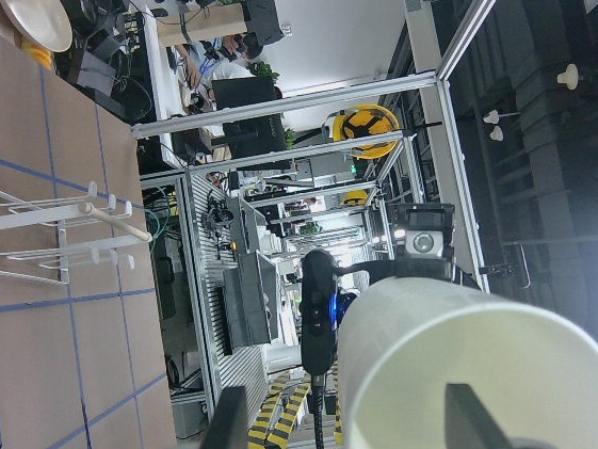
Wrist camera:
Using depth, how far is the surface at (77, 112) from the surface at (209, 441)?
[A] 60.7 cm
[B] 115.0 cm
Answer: B
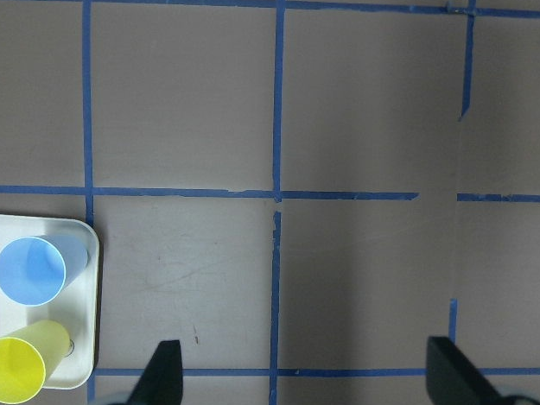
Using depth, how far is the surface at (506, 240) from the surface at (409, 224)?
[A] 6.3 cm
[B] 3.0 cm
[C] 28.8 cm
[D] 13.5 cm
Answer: D
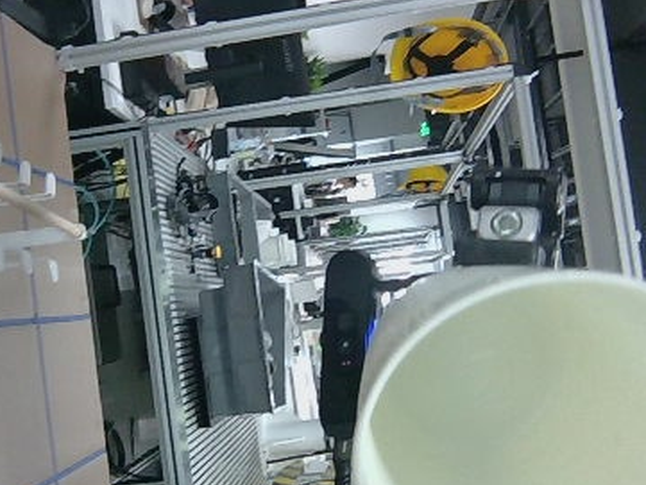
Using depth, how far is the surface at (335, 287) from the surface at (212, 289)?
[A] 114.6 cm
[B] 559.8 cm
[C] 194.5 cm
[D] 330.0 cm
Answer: C
